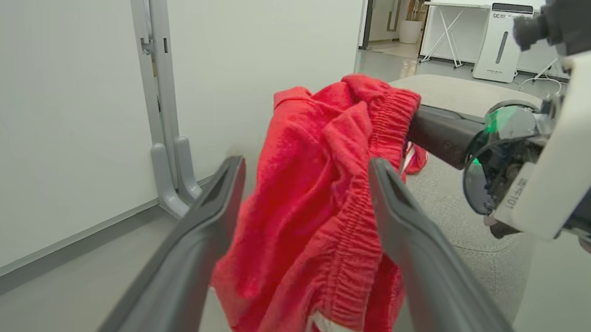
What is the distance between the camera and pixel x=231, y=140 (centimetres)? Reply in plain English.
Along the camera's viewing axis, pixel x=231, y=140 is 97.9 centimetres out.

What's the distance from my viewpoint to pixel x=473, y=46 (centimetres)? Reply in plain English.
The distance from the camera to pixel x=473, y=46 is 354.3 centimetres.

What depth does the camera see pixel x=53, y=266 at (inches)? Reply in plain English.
The distance between the lens and pixel x=53, y=266 is 28.3 inches.

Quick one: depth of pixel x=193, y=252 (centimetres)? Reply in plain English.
Looking through the camera, pixel x=193, y=252 is about 7.5 centimetres away.

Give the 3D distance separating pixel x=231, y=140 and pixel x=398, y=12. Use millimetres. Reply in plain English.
The actual distance between pixel x=231, y=140 and pixel x=398, y=12 is close to 4950 millimetres.

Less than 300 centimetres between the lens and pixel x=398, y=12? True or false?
False

